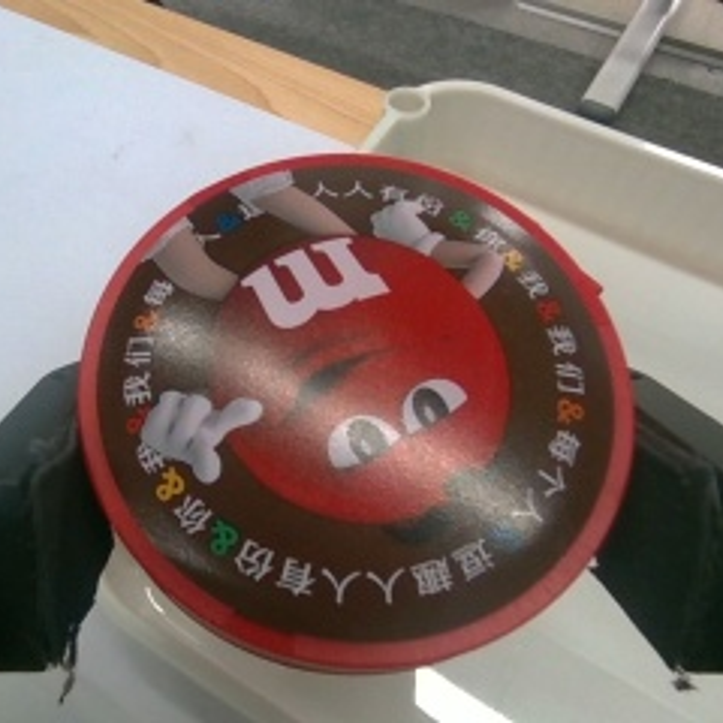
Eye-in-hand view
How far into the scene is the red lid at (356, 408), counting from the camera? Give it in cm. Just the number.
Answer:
7.6
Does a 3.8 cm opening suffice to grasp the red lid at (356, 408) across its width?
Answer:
Nope
